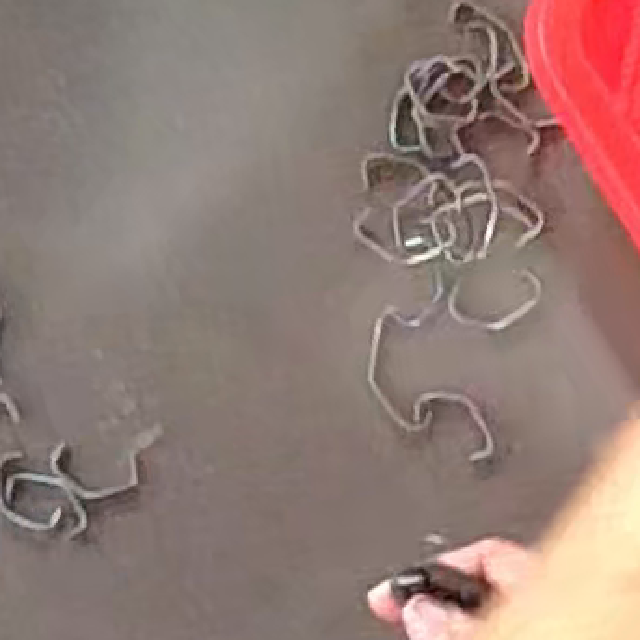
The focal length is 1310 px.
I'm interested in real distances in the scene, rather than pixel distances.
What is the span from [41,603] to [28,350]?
0.094 meters

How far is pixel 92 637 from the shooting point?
47.4 centimetres

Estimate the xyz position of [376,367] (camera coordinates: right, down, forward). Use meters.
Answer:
(0.021, 0.017, 0.483)

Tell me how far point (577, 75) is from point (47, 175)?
0.218 meters

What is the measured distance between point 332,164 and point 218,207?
46 mm

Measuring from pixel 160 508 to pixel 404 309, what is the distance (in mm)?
116

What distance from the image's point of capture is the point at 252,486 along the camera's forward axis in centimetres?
48.0

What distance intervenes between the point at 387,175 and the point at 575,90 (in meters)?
0.133

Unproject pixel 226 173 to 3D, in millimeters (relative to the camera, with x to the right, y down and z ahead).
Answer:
(-36, -55, 496)

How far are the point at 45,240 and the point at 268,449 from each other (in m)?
0.116

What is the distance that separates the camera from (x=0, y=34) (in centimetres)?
50.5

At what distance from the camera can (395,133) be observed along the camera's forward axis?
1.624 ft

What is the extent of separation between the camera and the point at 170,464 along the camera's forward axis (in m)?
0.482

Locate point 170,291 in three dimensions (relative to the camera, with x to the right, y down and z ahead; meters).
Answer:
(-0.056, -0.011, 0.490)

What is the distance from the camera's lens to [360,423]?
0.481 m

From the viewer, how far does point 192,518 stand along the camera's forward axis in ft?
1.572

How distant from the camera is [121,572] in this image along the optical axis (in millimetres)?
478

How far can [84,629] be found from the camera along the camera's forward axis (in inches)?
18.71
